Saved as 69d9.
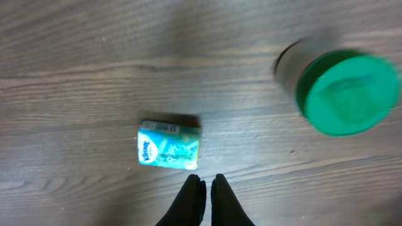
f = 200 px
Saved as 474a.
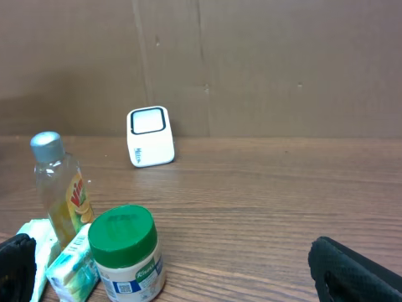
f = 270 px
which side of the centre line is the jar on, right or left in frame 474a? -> Left
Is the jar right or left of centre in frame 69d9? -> Right
